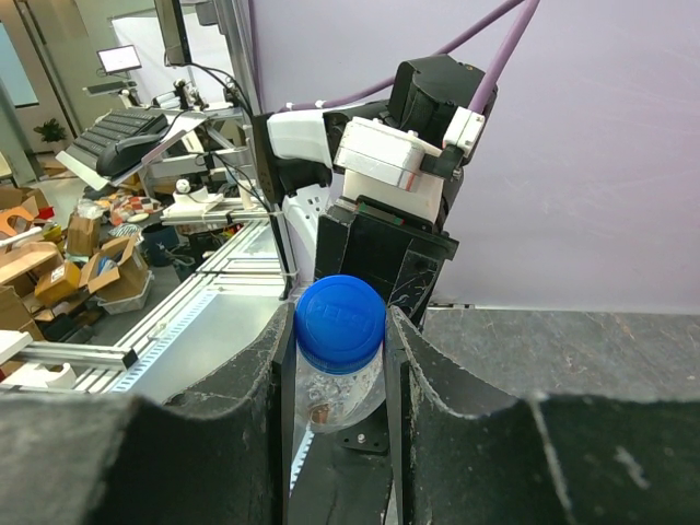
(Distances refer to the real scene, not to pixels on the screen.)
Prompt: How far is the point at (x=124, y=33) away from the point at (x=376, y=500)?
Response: approx. 456.7 cm

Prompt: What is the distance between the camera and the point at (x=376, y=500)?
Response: approx. 48.7 cm

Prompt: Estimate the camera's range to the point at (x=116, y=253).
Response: approx. 263.6 cm

